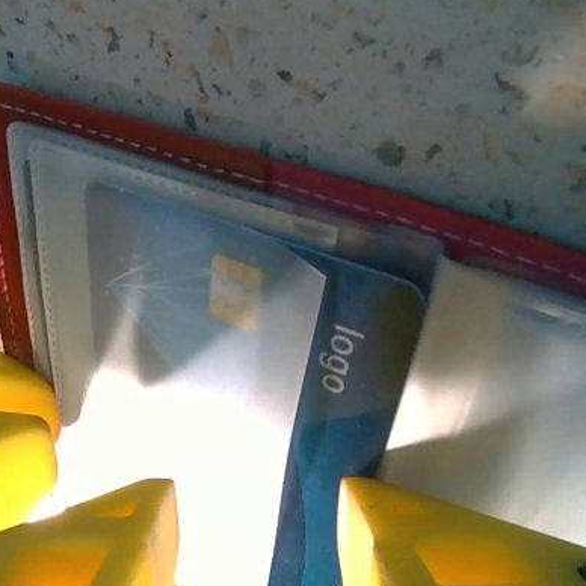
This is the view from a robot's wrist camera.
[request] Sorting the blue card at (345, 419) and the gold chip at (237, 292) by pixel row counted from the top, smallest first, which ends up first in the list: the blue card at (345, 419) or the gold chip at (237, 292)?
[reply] the gold chip
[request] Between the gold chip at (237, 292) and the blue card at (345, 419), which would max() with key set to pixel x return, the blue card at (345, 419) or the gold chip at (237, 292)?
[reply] the blue card
